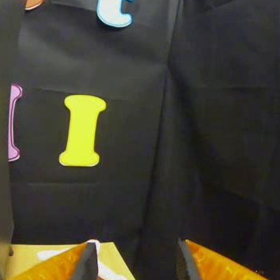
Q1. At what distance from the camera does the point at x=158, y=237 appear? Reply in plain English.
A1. It's 107.3 cm away.

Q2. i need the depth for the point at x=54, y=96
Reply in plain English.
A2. 89.3 cm, roughly.

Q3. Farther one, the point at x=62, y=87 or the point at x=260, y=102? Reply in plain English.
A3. the point at x=62, y=87

